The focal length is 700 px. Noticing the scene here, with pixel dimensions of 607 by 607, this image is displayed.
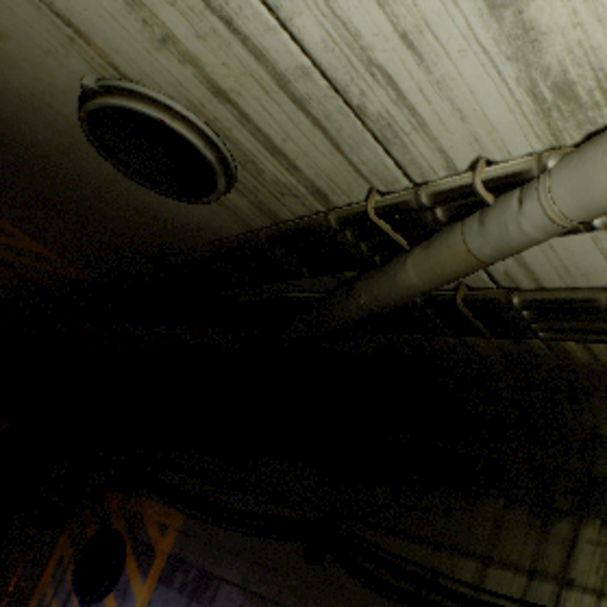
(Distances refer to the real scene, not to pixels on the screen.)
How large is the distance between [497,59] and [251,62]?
0.98 metres

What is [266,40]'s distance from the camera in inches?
107

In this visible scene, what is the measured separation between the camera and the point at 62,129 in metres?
3.99

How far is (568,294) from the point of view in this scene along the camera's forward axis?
10.8 ft

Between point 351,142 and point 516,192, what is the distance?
0.77m

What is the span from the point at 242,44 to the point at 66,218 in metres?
2.86

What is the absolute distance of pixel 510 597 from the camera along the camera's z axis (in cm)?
436

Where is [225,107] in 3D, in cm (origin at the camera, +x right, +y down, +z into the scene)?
(-34, -83, 320)

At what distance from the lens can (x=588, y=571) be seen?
4.19 m

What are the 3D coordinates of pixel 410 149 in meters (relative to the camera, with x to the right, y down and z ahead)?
(0.44, -0.61, 2.94)

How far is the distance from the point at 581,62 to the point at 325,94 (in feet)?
3.25

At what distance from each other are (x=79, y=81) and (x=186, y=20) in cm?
92

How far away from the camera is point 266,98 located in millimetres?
3026

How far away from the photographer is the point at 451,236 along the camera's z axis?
118 inches

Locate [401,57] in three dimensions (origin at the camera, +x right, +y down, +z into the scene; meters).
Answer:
(0.34, -0.83, 2.52)

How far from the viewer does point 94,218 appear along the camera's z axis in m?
4.99

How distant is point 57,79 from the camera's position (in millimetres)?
3540

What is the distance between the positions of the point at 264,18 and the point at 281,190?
111cm
